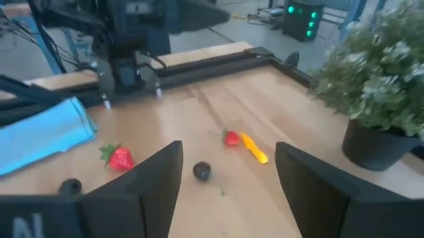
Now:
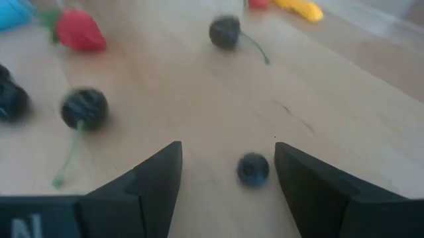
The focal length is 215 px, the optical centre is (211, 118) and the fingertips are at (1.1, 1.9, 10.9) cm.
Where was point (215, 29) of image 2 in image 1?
[196, 169]
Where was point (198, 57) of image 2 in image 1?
[184, 184]
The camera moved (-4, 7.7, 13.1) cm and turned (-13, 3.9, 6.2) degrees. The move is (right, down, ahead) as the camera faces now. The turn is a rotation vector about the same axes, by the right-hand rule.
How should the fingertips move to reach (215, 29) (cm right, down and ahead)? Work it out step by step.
Match in image 1: (196, 169)
Lens distortion: small
Corrected for the turn = (196, 169) rotated by (13, -3.9, -6.2) degrees = (185, 122)
Parallax in y = 122 - 29 = 93 px
Pixels from centre = 122 - 118 = 4 px
Depth = (focal length × move down - pixels from centre × move ahead) / parallax = (215 × 7.7 - 4 × 13.1) / 93 = (1655.5 - 52.4) / 93 = 1603.1 / 93 = 17.2 cm
Right of the camera = (x - centre x) × depth / focal length = (215 - 211) × 17.2 / 215 = 0.3 cm
Down from the camera = (y - centre y) × depth / focal length = (29 - 118) × 17.2 / 215 = -7.1 cm
Offset = (right, down, depth) - fingertips = (0.3, -7.1, 17.2) - (1.1, 1.9, 10.9) = (-0.8, -9.0, 6.3) cm
Between the fingers? no
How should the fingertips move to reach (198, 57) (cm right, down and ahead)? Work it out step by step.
Match in image 1: (184, 184)
Lens distortion: small
Corrected for the turn = (184, 184) rotated by (13, -3.9, -6.2) degrees = (175, 137)
Parallax in y = 137 - 57 = 80 px
Pixels from centre = 137 - 118 = 19 px
Depth = (focal length × move down - pixels from centre × move ahead) / parallax = (215 × 7.7 - 19 × 13.1) / 80 = (1655.5 - 248.9) / 80 = 1406.6 / 80 = 17.6 cm
Right of the camera = (x - centre x) × depth / focal length = (198 - 211) × 17.6 / 215 = -1.1 cm
Down from the camera = (y - centre y) × depth / focal length = (57 - 118) × 17.6 / 215 = -5.0 cm
Offset = (right, down, depth) - fingertips = (-1.1, -5.0, 17.6) - (1.1, 1.9, 10.9) = (-2.2, -6.9, 6.7) cm
Between the fingers? no
